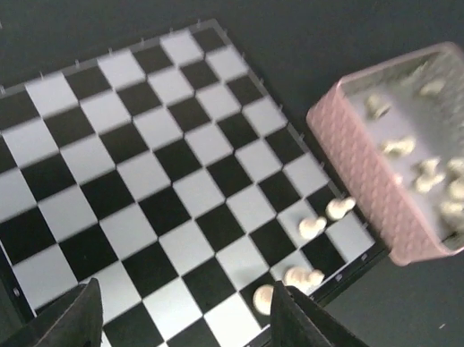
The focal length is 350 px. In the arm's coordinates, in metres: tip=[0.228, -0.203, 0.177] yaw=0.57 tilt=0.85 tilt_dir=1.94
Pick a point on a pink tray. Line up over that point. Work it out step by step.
Pink tray: pixel (404, 215)
Spot straight below the gripper: (136, 315)
Gap right in the picture ≈ 0.212 m
Gap up in the picture ≈ 0.078 m
Picture right, in the arm's axes = (cos(yaw), sin(yaw)) = (cos(0.57), sin(0.57)) = (0.842, 0.540)
Picture up, in the arm's axes = (-sin(yaw), cos(yaw)) = (-0.540, 0.842)
Move = gap right · picture right + gap up · picture up = 0.212 · (0.842, 0.540) + 0.078 · (-0.540, 0.842) = (0.136, 0.180) m
Target = tip + move = (0.228, -0.203) + (0.136, 0.180) = (0.364, -0.023) m
Distance to move = √(0.136² + 0.180²) = 0.226 m
Lined up to begin with (within 0.02 m)? 0.226 ≥ 0.02, so no
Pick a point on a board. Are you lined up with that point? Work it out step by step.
Board: pixel (143, 167)
Spot straight below the gripper: (136, 315)
Gap right in the picture ≈ -0.001 m
Gap up in the picture ≈ 0.109 m
Picture right, in the arm's axes = (cos(yaw), sin(yaw)) = (cos(0.57), sin(0.57)) = (0.842, 0.540)
Picture up, in the arm's axes = (-sin(yaw), cos(yaw)) = (-0.540, 0.842)
Move = gap right · picture right + gap up · picture up = -0.001 · (0.842, 0.540) + 0.109 · (-0.540, 0.842) = (-0.060, 0.091) m
Target = tip + move = (0.228, -0.203) + (-0.060, 0.091) = (0.168, -0.112) m
Distance to move = √((-0.060)² + 0.091²) = 0.109 m
Lined up (within 0.02 m)? 0.109 ≥ 0.02, so no
